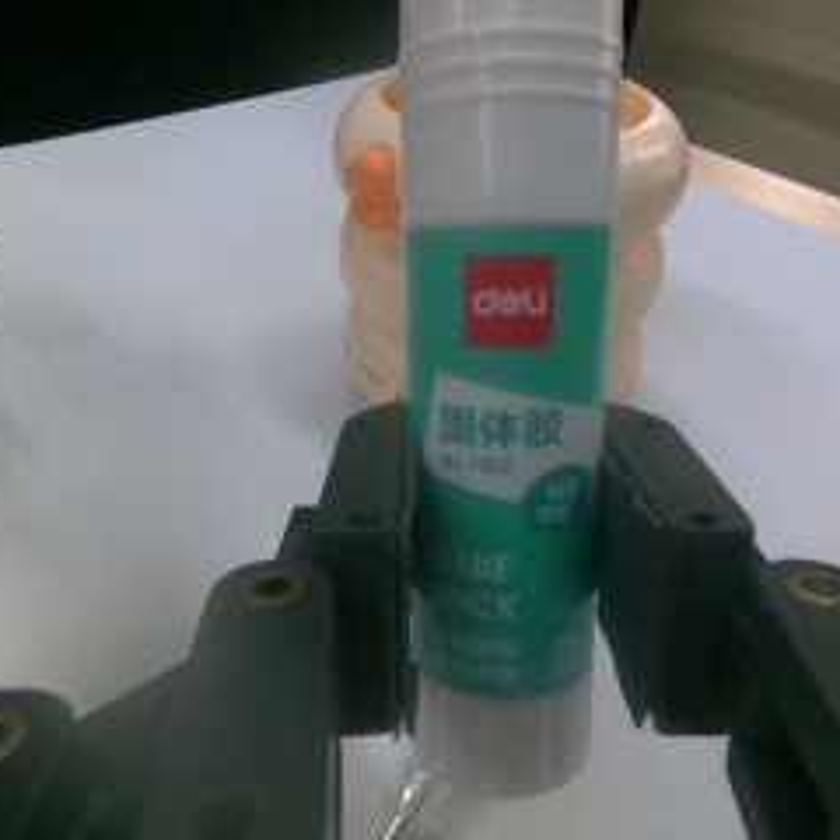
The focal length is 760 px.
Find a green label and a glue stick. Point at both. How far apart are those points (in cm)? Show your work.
Green label: pixel (505, 327), depth ≈ 8.5 cm
Glue stick: pixel (505, 61), depth ≈ 8.0 cm
Offset in the image plane ≈ 2.7 cm
Depth offset = 8.5 − 8.0 = 0.5 cm
Total distance = √(offset in the image plane² + depth offset²) = √(2.7² + 0.5²) = 2.7 cm
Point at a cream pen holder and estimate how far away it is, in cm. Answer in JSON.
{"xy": [369, 131], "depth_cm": 19.7}
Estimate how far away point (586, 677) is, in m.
0.098
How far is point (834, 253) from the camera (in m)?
0.356
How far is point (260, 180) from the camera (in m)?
0.403
